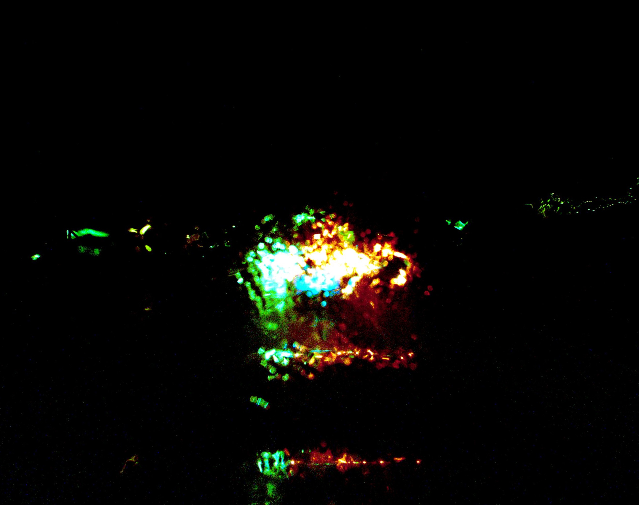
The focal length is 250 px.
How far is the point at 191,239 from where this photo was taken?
19179 mm

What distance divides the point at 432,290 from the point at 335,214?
141 feet

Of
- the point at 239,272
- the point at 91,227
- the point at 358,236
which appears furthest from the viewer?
the point at 358,236

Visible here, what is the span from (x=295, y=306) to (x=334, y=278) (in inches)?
58.0

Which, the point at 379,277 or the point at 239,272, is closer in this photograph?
the point at 379,277

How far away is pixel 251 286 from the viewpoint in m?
12.1

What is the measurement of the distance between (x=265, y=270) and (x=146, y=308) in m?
21.1

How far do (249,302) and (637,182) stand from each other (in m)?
21.0

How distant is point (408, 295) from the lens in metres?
8.98

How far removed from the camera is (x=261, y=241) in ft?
183

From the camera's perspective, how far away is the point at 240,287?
12.0 meters

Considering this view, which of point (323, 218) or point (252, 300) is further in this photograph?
point (323, 218)

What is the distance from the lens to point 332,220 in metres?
52.2

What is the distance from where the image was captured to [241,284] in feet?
43.6

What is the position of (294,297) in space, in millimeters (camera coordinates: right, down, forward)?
(-741, 1383, 7779)

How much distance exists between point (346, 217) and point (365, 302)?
45313 mm

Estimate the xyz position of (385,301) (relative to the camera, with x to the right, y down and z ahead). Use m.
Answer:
(2.11, 1.52, 7.87)

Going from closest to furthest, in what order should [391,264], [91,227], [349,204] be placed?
[391,264] < [91,227] < [349,204]

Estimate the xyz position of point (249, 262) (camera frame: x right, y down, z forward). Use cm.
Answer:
(-888, 129, 3237)

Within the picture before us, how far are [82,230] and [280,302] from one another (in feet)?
96.4

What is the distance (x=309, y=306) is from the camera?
773 centimetres

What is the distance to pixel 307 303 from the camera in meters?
7.75

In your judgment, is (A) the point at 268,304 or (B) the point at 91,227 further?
(B) the point at 91,227
